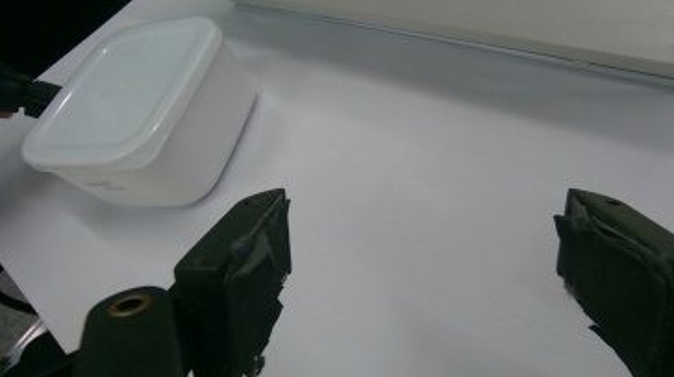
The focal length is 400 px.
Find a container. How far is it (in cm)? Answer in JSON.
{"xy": [137, 100], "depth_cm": 24.1}
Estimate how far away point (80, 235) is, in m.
0.285
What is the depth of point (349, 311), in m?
0.203
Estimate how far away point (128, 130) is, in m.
0.229
